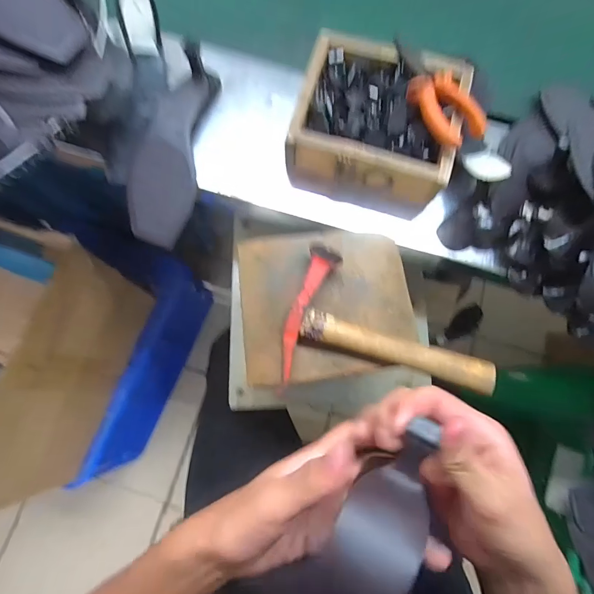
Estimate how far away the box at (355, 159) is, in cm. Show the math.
Endpoints: (295, 108), (456, 150)
Actual span ≈ 19.8 cm
Span in the image = √((456 − 295)² + (150 − 108)²) = 166 px
Focal length ≈ 360 px
Distance = focal length × actual span / span in the image = 360 × 19.8 / 166 = 42.9 cm
